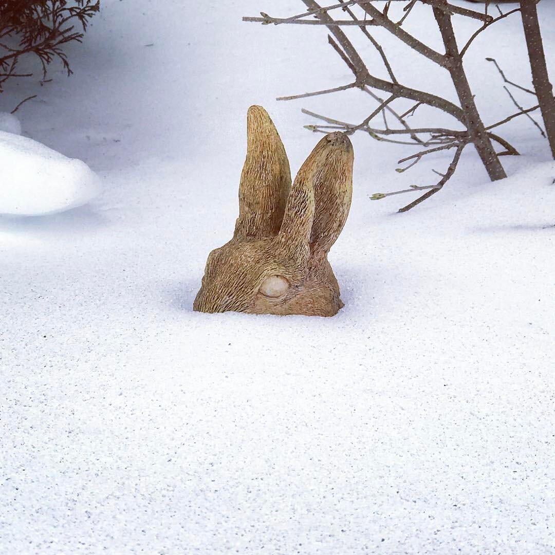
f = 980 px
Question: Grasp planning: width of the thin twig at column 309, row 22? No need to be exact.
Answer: 5 mm.

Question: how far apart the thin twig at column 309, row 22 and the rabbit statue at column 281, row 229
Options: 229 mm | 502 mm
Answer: 229 mm

